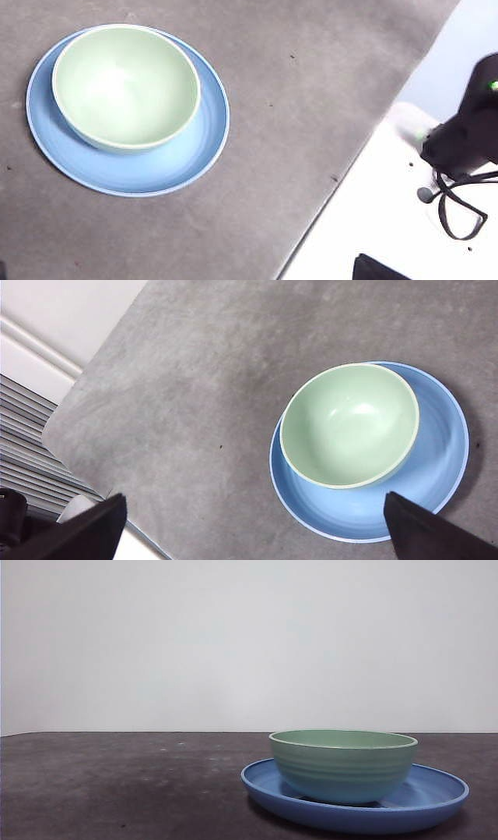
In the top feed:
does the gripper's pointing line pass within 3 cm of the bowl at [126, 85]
no
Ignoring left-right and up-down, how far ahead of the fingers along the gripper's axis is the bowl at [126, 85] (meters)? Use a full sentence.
The fingertips would draw even with the bowl at [126, 85] after a forward move of 0.380 m.
